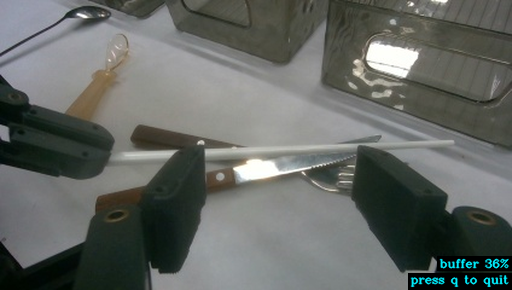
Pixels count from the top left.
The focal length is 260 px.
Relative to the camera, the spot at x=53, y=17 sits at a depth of 348 millimeters.
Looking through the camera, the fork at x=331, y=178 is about 181 millimeters away.
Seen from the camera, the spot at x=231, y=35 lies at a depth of 259 millimeters.
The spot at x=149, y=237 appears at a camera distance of 68 millimeters.
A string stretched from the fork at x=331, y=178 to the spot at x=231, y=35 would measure 170 millimeters.
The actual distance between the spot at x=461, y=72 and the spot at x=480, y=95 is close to 20 millimeters.
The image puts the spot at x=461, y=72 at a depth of 159 millimeters.
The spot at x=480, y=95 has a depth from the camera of 163 millimeters.
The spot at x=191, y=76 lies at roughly 258 millimeters from the camera.
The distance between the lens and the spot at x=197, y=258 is 162 millimeters.
